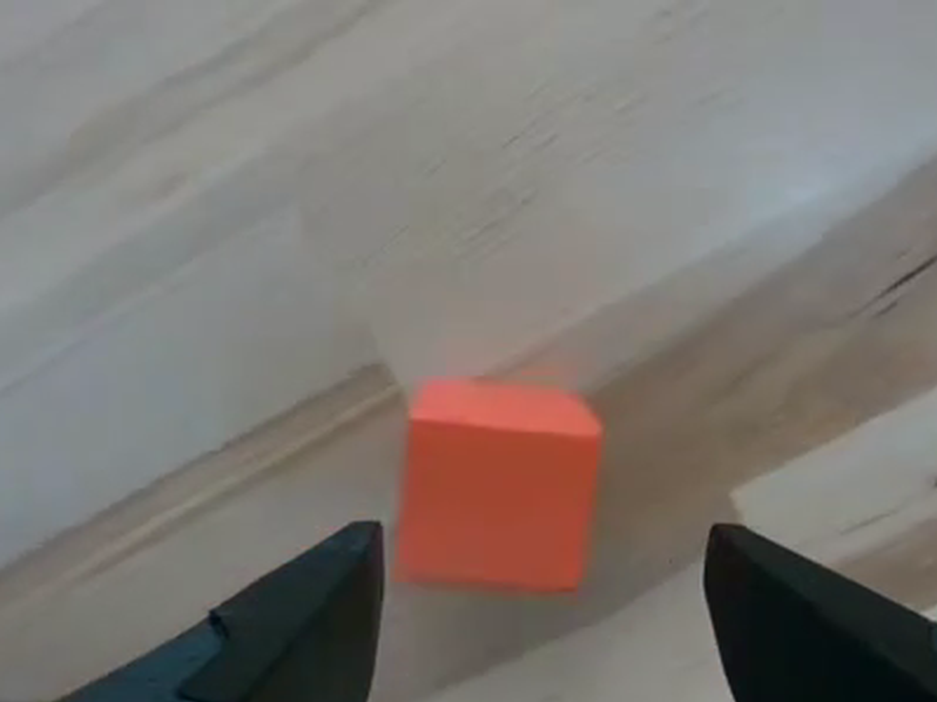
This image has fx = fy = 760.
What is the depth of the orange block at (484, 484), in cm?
11.7
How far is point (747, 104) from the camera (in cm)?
13.2
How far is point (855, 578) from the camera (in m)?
0.154
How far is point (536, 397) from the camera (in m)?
0.136
